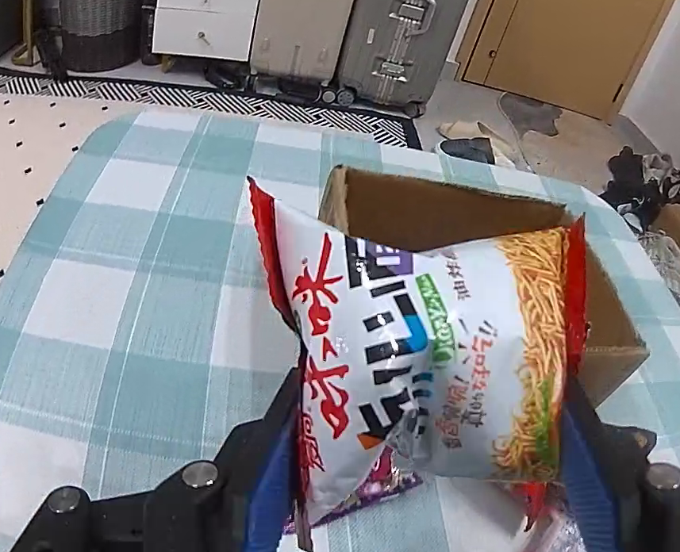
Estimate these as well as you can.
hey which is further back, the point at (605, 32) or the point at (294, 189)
The point at (605, 32).
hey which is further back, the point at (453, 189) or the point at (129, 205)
The point at (129, 205).
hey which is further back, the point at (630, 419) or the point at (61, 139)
The point at (61, 139).
